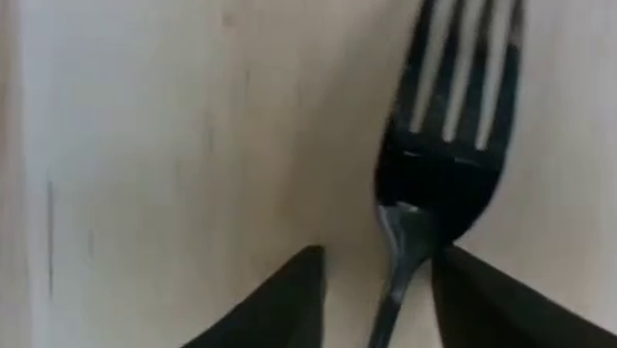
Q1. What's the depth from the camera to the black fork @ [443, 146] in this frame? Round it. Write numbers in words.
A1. seven centimetres

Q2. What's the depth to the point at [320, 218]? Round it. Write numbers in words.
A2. seven centimetres

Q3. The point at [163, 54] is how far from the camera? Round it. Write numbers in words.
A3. seven centimetres

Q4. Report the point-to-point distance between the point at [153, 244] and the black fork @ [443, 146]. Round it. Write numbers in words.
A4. five centimetres

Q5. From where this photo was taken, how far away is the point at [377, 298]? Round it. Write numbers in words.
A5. eight centimetres

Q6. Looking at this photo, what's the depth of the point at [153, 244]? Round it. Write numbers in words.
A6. seven centimetres

